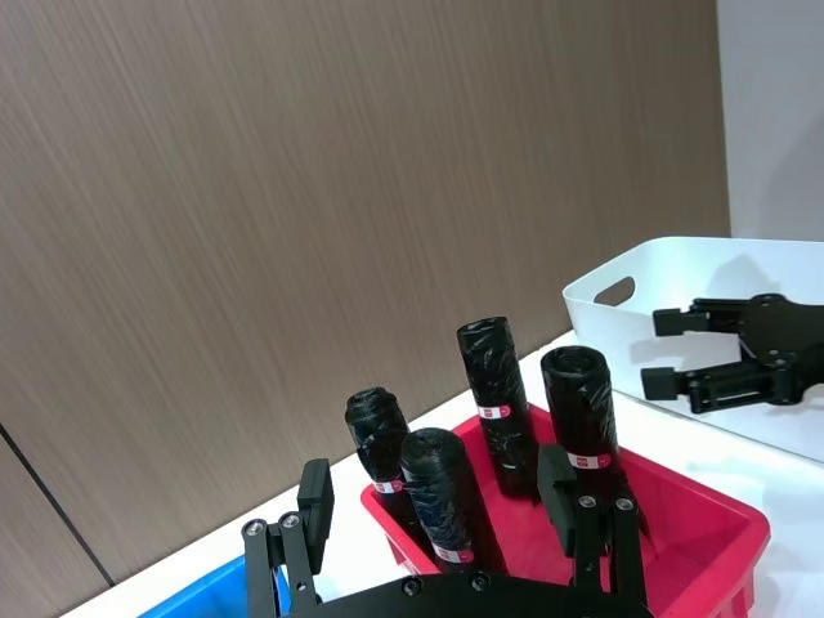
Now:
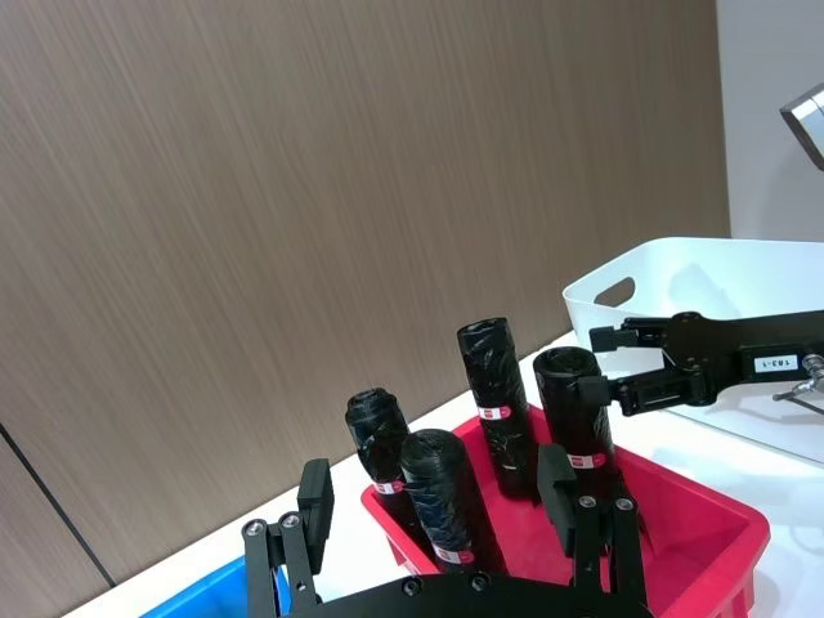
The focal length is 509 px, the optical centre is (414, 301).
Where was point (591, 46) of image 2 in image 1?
[591, 45]
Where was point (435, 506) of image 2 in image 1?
[435, 505]
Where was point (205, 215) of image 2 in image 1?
[204, 214]
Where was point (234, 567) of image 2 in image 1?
[234, 566]
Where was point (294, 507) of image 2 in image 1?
[294, 507]
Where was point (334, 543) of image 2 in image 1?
[333, 543]
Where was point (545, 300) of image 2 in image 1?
[544, 299]
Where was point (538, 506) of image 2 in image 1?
[538, 506]
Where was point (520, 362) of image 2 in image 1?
[520, 361]
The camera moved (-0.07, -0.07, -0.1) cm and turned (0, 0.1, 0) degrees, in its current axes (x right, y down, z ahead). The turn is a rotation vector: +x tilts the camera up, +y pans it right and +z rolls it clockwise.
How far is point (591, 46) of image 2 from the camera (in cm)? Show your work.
Same point in image 1: (591, 45)
Lens distortion: small
Without the rotation = (591, 45) rotated by (0, -0.1, 0) degrees = (590, 45)
Shift in x = 590 - 591 = -1 px, too small to triangulate
Depth by eye ~ 65.6 cm
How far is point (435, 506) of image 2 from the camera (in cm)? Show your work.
Same point in image 1: (435, 505)
Lens distortion: small
Without the rotation = (435, 505) rotated by (0, -0.1, 0) degrees = (434, 505)
Shift in x = 434 - 435 = -1 px, too small to triangulate
Depth by eye ~ 29.5 cm
